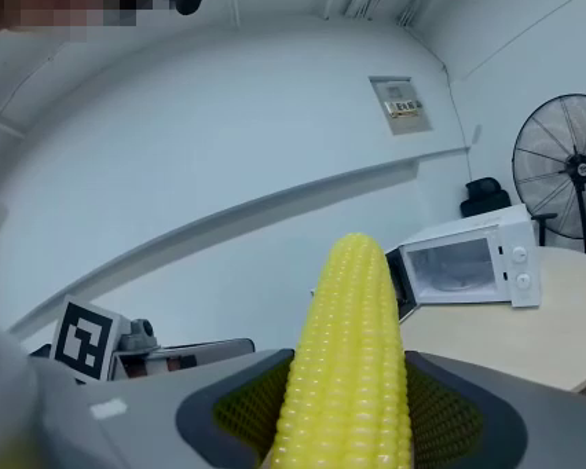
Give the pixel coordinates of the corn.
(x=348, y=388)

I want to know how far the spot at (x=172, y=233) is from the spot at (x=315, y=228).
roughly 36.5 inches

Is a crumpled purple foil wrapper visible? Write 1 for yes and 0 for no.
0

